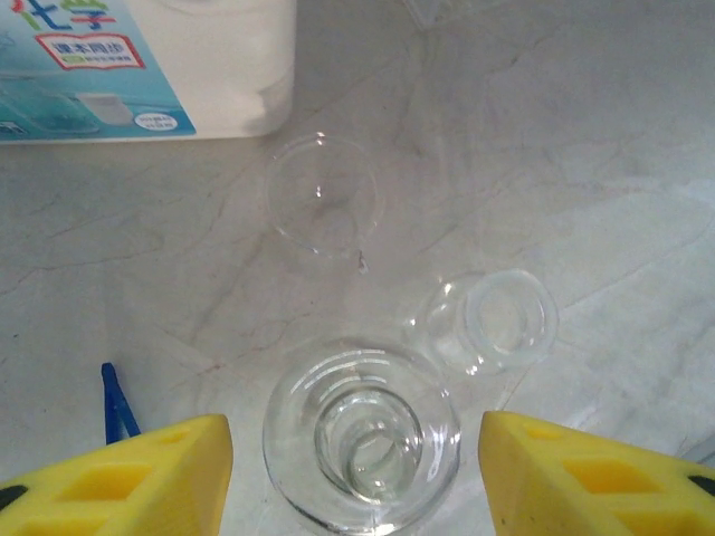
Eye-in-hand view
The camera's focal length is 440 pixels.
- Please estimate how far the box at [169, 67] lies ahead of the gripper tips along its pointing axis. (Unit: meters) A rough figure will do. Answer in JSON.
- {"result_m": 0.11}
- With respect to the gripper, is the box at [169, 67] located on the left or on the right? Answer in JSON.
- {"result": "left"}
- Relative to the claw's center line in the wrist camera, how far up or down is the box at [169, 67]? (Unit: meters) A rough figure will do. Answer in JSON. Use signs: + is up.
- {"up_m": 0.07}
